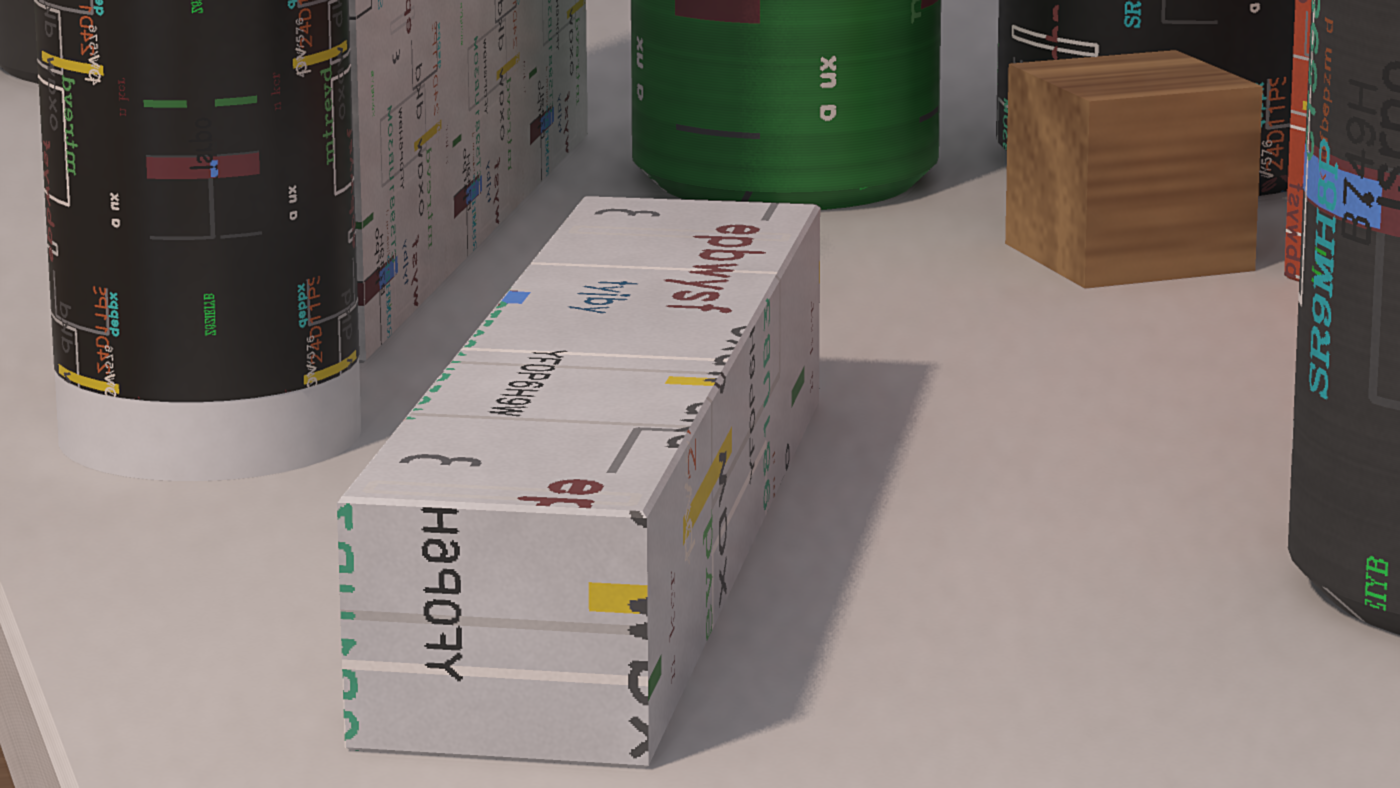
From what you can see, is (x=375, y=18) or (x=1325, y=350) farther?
(x=375, y=18)

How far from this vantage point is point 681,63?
2.907 feet

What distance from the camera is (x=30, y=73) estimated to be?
1.02 m

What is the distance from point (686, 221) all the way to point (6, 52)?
36.5cm

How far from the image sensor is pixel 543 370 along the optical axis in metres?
0.63

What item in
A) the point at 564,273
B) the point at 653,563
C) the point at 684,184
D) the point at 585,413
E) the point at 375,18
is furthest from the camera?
the point at 684,184

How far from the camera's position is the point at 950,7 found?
1.13m

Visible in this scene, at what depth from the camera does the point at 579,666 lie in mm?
565

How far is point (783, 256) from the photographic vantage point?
0.70 metres

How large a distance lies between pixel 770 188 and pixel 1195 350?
14.0cm

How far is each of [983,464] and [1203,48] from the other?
20.9 cm

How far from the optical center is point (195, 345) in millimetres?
694

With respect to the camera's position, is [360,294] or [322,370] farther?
[360,294]

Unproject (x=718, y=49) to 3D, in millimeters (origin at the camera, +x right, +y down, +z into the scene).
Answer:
(4, -79, 880)

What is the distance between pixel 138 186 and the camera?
2.250 ft

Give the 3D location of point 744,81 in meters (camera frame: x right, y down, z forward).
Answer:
(0.010, -0.071, 0.879)

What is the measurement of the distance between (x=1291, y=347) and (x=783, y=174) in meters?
0.15
